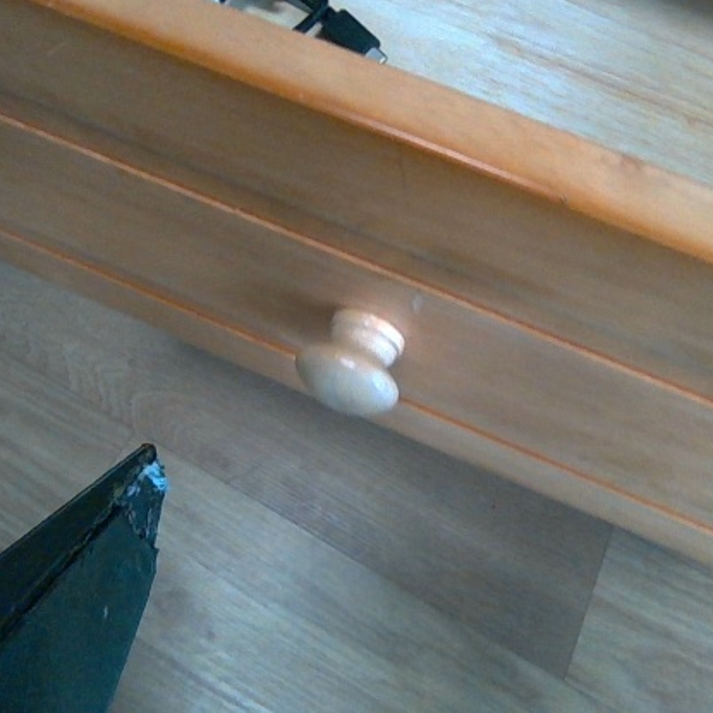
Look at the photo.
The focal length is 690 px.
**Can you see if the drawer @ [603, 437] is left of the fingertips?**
No.

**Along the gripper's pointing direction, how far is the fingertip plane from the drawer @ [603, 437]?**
About 5.2cm.

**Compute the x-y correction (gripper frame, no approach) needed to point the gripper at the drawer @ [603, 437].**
4.6cm right / 3.9cm down.

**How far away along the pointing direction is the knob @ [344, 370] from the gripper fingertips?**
About 4.9cm.

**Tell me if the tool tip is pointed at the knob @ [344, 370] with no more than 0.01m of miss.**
No.

